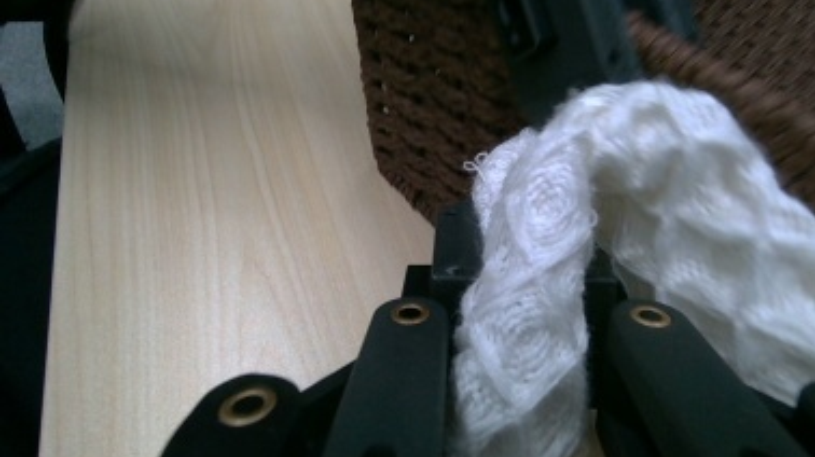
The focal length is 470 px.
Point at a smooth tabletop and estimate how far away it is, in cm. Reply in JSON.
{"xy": [216, 182], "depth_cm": 21.1}
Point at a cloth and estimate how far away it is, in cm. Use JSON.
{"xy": [540, 270], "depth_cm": 6.7}
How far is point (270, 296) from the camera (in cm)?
18.0
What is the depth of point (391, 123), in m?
0.183
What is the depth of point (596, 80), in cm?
6.9
